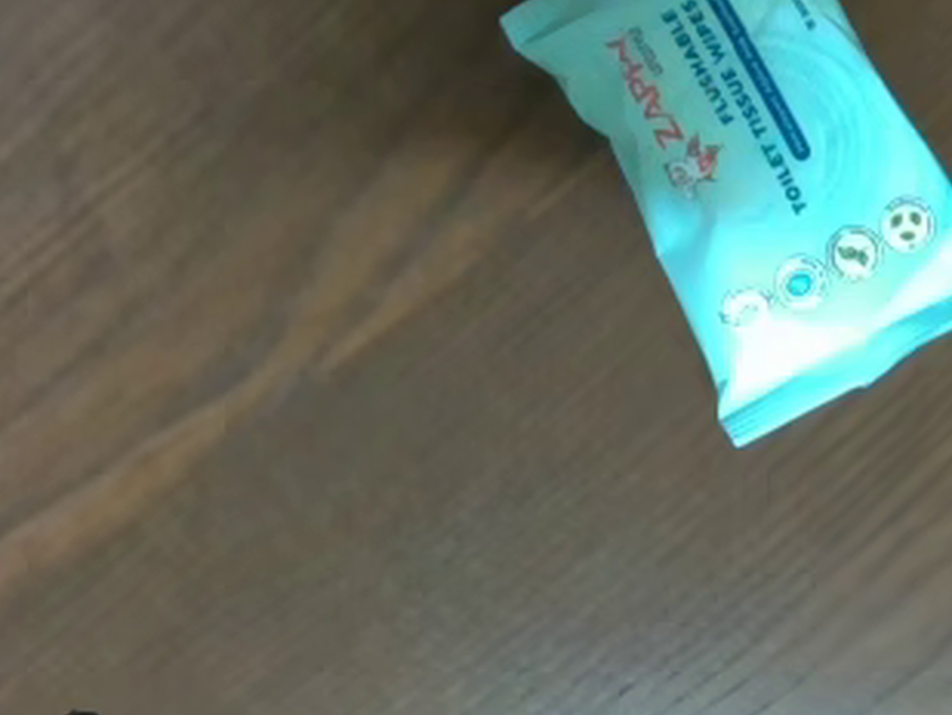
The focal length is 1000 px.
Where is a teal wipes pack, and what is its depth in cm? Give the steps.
Position in the image: (836, 263)
Endpoints: (648, 219), (883, 85)
Size in the image = √((883 - 648)² + (219 - 85)²) = 271 px
Physical size ≈ 6.8 cm
Distance = focal length · physical size / size in the image = 1000 · 6.8 / 271 = 25.1 cm
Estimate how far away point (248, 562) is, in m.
0.29
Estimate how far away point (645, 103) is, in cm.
25.3
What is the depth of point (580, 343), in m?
0.28
